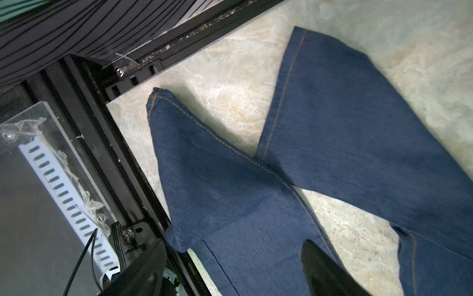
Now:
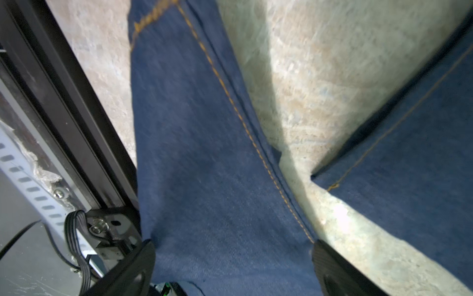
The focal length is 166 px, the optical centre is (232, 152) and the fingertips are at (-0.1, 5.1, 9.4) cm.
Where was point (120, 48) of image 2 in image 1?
[144, 125]
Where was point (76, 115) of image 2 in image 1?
[117, 162]
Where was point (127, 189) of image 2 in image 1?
[146, 204]
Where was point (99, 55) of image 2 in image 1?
[133, 130]
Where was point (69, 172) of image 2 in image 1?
[108, 201]
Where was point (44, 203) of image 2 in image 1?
[86, 230]
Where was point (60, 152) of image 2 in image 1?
[104, 188]
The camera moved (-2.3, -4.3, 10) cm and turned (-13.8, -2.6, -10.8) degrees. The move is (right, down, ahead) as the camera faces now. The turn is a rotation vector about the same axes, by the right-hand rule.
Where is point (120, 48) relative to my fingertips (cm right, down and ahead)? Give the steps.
In image 1: (144, 125)
Lens distortion: small
Corrected for the turn = (144, 125) rotated by (13.8, 2.6, 10.8) degrees = (157, 66)
Parallax in x = 157 - 120 = 37 px
Pixels from centre = 157 - 232 = -75 px
Depth = (focal length * move right - pixels from centre * move ahead) / parallax = (166 * (-2.3) - (-75) * 10) / 37 = (-381.8 - (-750)) / 37 = 368.2 / 37 = 10.0 cm
Right of the camera ≈ -6.7 cm
Down from the camera ≈ -5.8 cm
From the fingertips = (right, down, depth) - fingertips = (-6.7, -5.8, 10.0) - (-0.1, 5.1, 9.4) = (-6.6, -10.9, 0.6) cm
Between the fingers? no
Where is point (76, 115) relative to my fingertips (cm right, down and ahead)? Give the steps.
In image 1: (117, 162)
Lens distortion: small
Corrected for the turn = (117, 162) rotated by (13.8, 2.6, 10.8) degrees = (129, 101)
Parallax in x = 129 - 76 = 53 px
Pixels from centre = 129 - 232 = -103 px
Depth = (focal length * move right - pixels from centre * move ahead) / parallax = (166 * (-2.3) - (-103) * 10) / 53 = (-381.8 - (-1030)) / 53 = 648.2 / 53 = 12.2 cm
Right of the camera = (x - centre x) * depth / focal length = (76 - 232) * 12.2 / 166 = -11.5 cm
Down from the camera = (y - centre y) * depth / focal length = (115 - 152) * 12.2 / 166 = -2.7 cm
From the fingertips = (right, down, depth) - fingertips = (-11.5, -2.7, 12.2) - (-0.1, 5.1, 9.4) = (-11.4, -7.8, 2.8) cm
Between the fingers? no
